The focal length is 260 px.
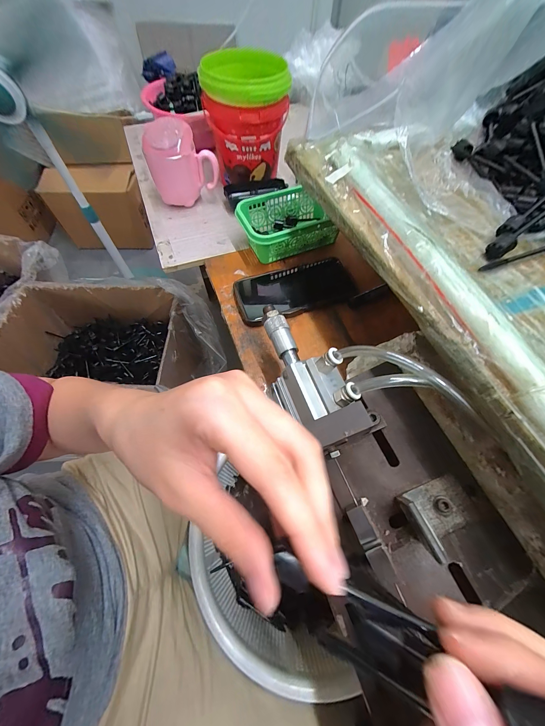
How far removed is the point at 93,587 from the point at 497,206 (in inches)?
20.57

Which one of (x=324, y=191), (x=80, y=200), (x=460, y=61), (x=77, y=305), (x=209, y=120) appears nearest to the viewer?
(x=460, y=61)

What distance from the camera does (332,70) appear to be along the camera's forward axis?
15.53 inches

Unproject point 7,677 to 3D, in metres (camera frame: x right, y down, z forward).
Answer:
(-0.153, 0.182, 0.151)

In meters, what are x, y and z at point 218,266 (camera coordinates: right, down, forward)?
(-0.083, -0.148, 0.399)

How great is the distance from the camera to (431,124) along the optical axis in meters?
0.223

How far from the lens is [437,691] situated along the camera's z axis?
79 millimetres

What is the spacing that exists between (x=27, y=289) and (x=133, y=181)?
2.347 ft

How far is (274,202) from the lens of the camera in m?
0.401

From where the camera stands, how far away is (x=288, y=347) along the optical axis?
25.3cm

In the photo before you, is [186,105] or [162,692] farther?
[186,105]

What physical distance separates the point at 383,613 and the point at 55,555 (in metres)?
0.232

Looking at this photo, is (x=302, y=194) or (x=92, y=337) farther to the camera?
(x=92, y=337)

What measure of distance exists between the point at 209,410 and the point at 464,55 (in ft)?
0.978

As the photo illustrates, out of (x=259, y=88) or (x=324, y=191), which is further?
(x=259, y=88)

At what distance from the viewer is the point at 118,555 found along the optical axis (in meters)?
0.303

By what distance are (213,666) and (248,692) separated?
0.051m

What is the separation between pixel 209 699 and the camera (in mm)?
291

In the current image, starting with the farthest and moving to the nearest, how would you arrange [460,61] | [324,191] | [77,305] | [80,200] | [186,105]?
[80,200], [77,305], [186,105], [324,191], [460,61]

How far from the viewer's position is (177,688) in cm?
28.6

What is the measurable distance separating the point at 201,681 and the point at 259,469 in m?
0.390

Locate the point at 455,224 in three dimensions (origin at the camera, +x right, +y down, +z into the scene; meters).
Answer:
(0.165, -0.125, 0.235)

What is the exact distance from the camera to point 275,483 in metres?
0.098
